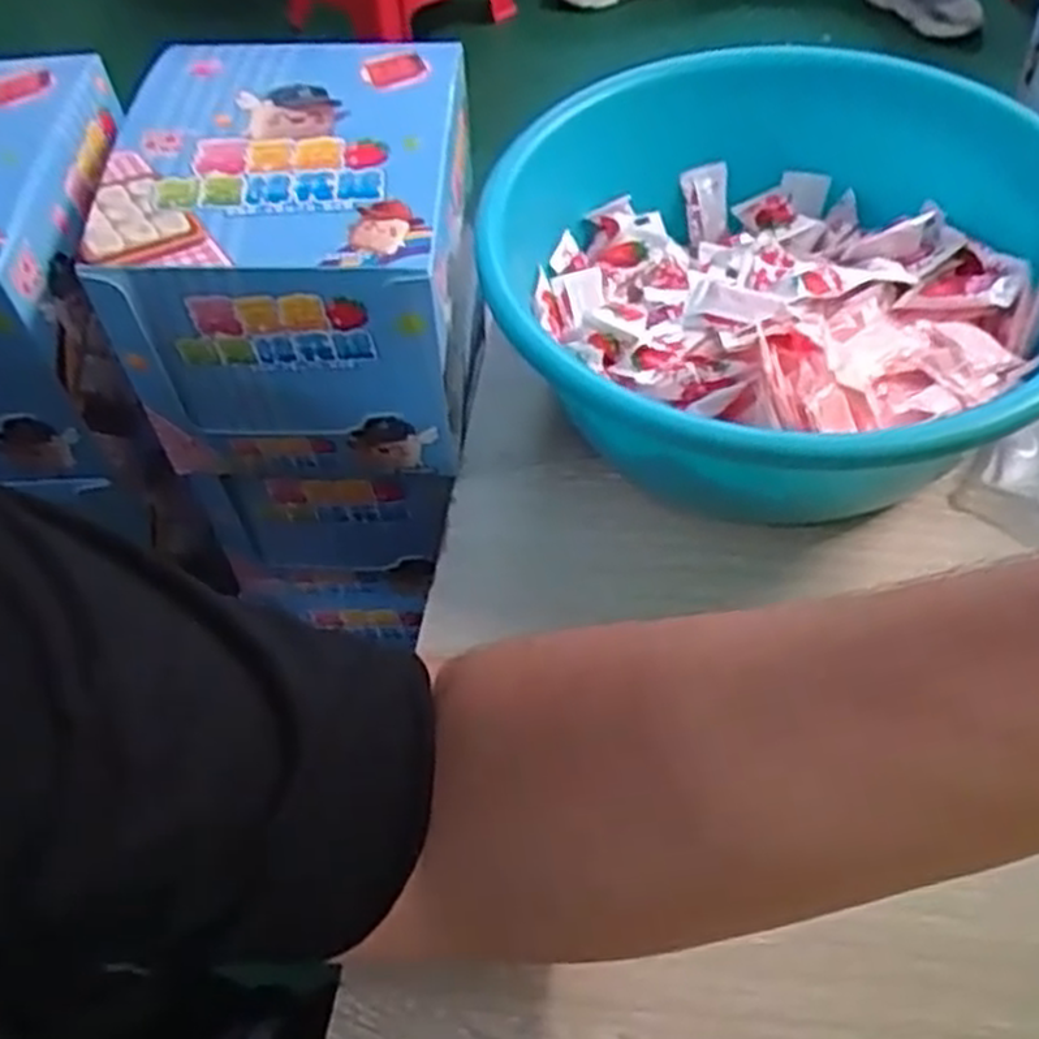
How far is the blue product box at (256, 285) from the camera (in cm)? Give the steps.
Opposite edges: (277, 43), (277, 472)
Actual size ≈ 20.6 cm
Apparent size = 472 - 43 = 429 px
Focal length ≈ 1020 px
Distance = focal length × actual size / apparent size = 1020 × 20.6 / 429 = 49.0 cm
